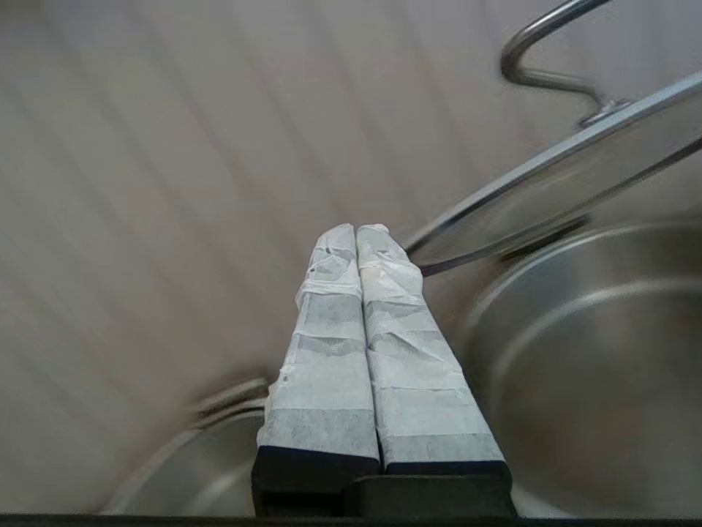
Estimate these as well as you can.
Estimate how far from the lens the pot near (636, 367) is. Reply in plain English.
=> Roughly 47.5 centimetres from the viewpoint.
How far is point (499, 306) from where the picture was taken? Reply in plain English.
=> Looks like 51.8 centimetres.
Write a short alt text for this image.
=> Taped gripper fingers near metal pots and a glass lid
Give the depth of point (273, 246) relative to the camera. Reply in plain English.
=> Somewhere near 54.6 centimetres.
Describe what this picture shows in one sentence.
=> A gripper with two fingers wrapped in whitish tape points toward a pale surface with faint stripes, with shiny metal pots on either side and a glass lid at the upper right.
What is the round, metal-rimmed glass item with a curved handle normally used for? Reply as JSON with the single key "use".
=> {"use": "covering a pot or pan while cooking"}
